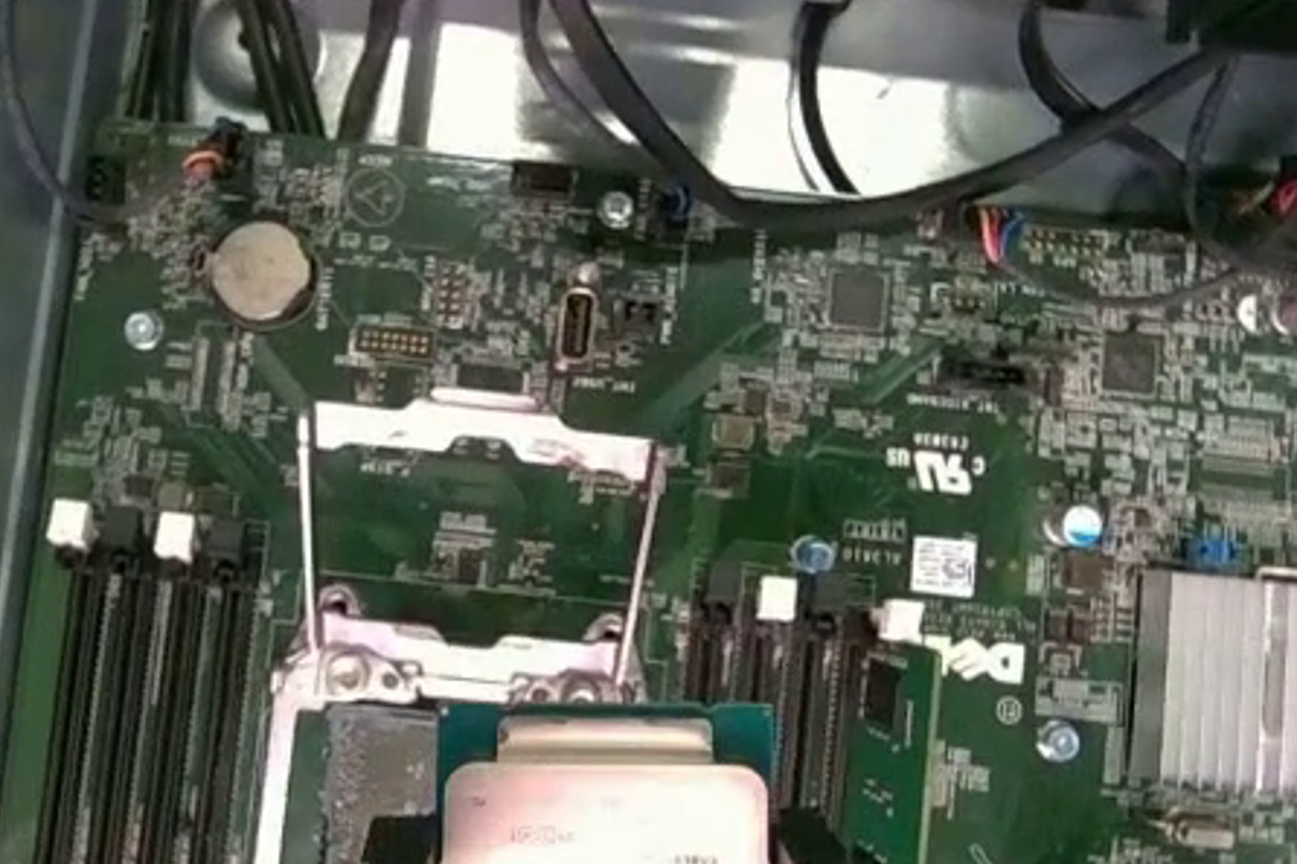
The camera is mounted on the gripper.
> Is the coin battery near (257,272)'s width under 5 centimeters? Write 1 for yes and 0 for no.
1
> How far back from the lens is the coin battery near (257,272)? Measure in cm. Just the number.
23.3
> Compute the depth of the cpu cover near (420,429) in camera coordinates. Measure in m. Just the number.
0.236
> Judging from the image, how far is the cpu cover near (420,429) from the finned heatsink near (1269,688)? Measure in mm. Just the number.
176
